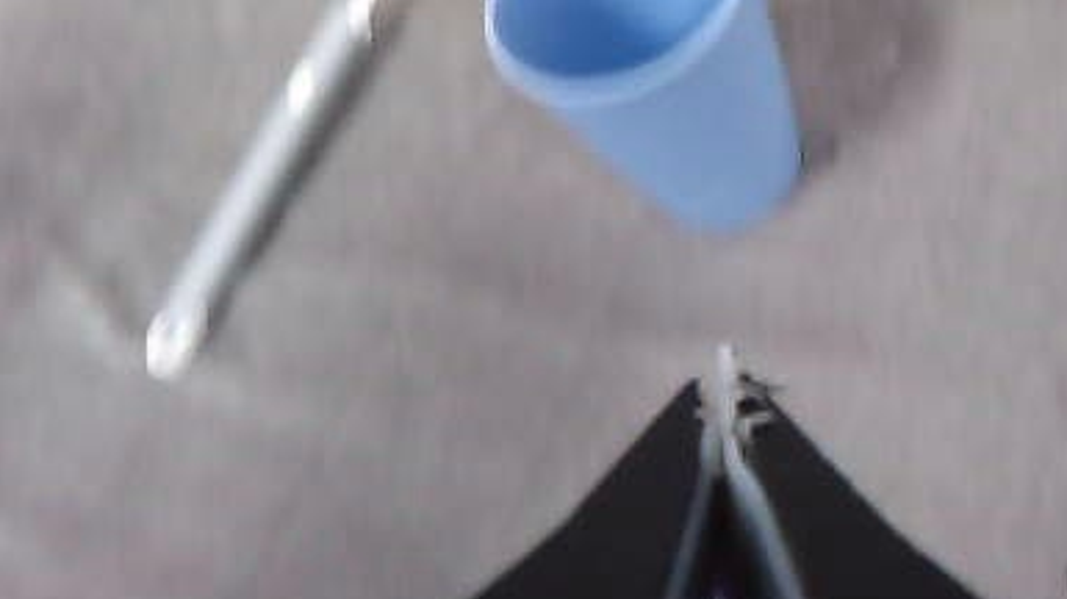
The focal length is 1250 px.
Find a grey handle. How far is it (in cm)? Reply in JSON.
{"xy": [333, 56], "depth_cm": 52.5}
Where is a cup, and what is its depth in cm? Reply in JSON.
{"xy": [624, 6], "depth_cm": 42.1}
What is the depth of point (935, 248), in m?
0.406
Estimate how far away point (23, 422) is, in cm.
49.0
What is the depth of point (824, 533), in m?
0.096
